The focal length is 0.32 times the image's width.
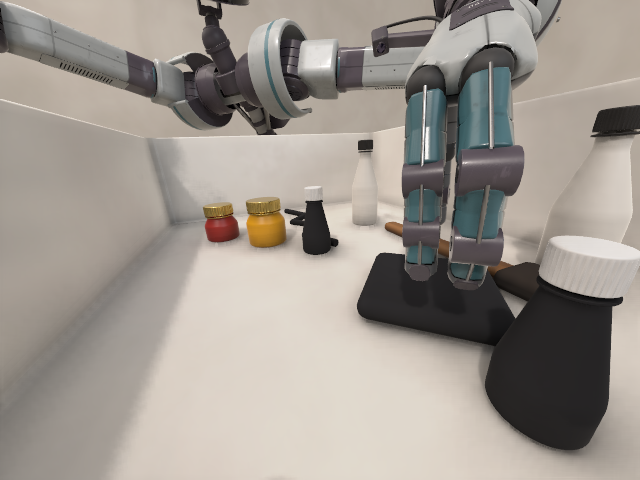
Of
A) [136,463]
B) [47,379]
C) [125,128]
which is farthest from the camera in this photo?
[125,128]

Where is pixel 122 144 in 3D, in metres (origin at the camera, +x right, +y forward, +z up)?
(-0.296, 0.343, 0.143)

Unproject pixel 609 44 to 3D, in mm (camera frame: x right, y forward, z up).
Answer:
(1400, 1108, 946)

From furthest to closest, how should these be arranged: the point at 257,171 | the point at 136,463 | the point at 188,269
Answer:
the point at 257,171 → the point at 188,269 → the point at 136,463

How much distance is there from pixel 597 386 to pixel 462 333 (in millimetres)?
66

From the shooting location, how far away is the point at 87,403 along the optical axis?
133 mm

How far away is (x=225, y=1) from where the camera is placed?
23.79 inches

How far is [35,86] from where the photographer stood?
1.249 m

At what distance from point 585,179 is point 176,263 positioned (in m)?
0.443

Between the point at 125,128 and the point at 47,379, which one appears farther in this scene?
the point at 125,128

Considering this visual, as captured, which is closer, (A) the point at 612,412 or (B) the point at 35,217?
(A) the point at 612,412

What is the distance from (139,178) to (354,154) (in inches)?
18.58

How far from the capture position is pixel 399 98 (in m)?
1.969

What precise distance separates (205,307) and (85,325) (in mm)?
99

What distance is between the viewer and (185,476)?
9.9 cm

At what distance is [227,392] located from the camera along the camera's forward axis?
135 mm

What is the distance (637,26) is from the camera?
3.372 ft

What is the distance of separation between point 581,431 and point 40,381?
0.294 metres

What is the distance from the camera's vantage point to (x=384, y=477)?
9.6 centimetres

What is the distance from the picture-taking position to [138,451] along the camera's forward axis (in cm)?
10.9

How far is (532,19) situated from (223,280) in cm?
34.9

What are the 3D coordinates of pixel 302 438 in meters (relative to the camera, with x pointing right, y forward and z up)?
(-0.008, 0.111, -0.096)

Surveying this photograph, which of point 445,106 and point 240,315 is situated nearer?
point 445,106
